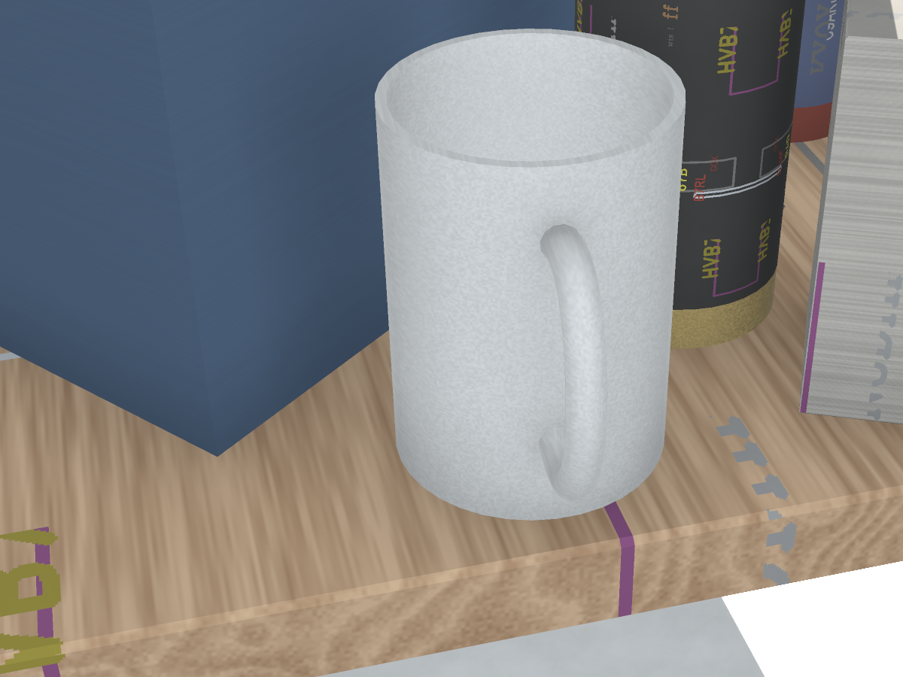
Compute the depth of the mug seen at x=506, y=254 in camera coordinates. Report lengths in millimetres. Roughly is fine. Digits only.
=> 384
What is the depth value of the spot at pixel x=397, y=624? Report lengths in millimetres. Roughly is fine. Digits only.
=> 422
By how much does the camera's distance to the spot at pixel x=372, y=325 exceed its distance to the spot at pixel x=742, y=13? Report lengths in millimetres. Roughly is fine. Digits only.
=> 68
